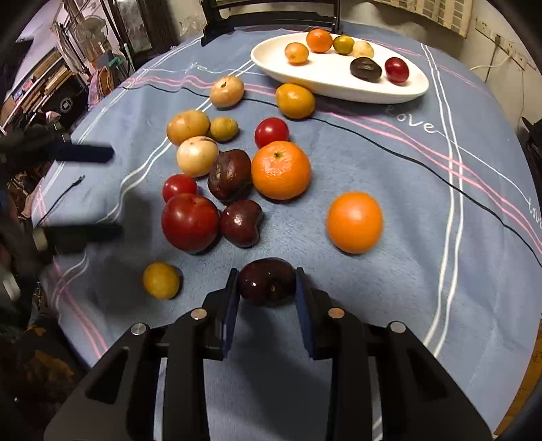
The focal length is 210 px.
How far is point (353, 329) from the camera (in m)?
0.066
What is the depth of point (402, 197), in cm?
14.4
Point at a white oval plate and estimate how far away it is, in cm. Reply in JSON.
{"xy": [326, 74], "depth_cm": 22.5}
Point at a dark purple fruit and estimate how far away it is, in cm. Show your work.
Pixel: (266, 281)
Edge pixels: (262, 258), (270, 303)
Size in the image = sqrt((270 - 262)**2 + (303 - 258)**2) = 46 px
True size ~ 2.5 cm
Distance from the camera = focal length * true size / size in the image = 210 * 2.5 / 46 = 11.4 cm
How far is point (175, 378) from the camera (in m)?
0.044
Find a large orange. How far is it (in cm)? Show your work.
Pixel: (281, 167)
Edge pixels: (251, 170), (310, 170)
Size in the image = 310 - 251 = 59 px
True size ~ 4.2 cm
Distance from the camera = focal length * true size / size in the image = 210 * 4.2 / 59 = 14.9 cm
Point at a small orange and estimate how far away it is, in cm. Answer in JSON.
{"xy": [354, 224], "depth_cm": 11.3}
